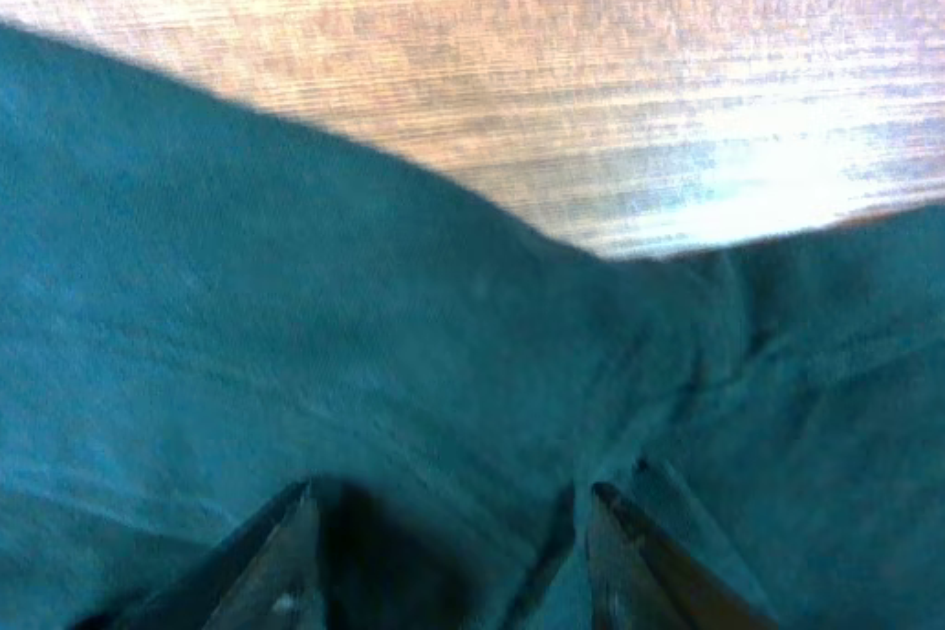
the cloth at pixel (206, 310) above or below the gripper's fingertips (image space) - above
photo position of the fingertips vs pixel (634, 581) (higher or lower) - higher
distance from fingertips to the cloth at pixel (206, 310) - 53 mm
